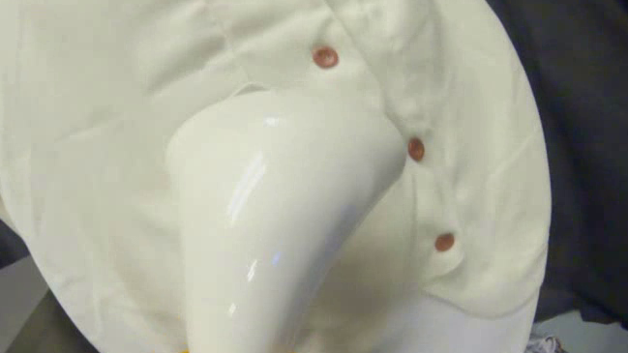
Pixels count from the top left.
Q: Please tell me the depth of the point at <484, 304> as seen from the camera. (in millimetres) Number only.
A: 200
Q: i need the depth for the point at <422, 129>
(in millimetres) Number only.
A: 187
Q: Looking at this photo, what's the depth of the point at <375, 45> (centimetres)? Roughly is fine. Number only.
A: 17
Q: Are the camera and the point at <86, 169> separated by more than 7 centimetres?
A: yes
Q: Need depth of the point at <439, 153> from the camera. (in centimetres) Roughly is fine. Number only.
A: 19
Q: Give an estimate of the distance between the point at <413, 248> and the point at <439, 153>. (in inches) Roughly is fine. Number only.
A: 3
